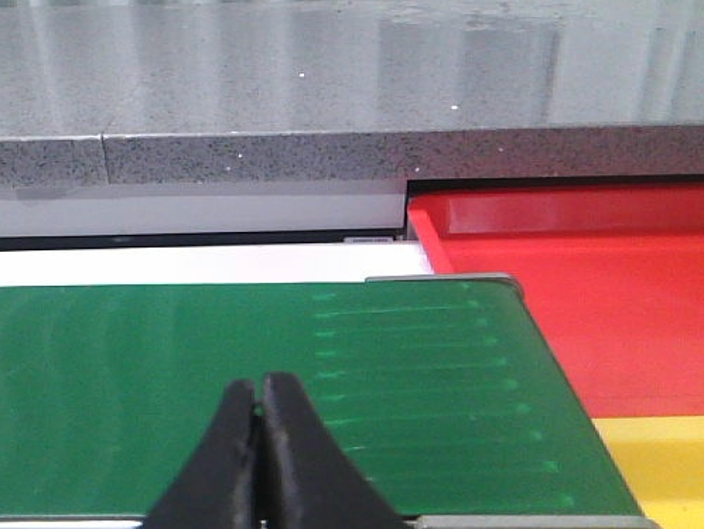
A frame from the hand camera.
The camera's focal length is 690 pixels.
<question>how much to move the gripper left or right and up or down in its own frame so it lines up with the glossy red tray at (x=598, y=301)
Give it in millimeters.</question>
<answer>221 millimeters right / 129 millimeters down</answer>
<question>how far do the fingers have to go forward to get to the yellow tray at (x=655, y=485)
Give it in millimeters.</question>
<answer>159 millimeters</answer>
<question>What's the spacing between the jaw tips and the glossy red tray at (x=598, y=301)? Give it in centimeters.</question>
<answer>41.2 centimeters</answer>
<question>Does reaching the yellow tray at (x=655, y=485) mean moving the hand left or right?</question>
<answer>Right</answer>
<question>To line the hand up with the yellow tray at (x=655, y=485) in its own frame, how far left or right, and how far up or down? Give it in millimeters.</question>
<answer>175 millimeters right / 142 millimeters down</answer>
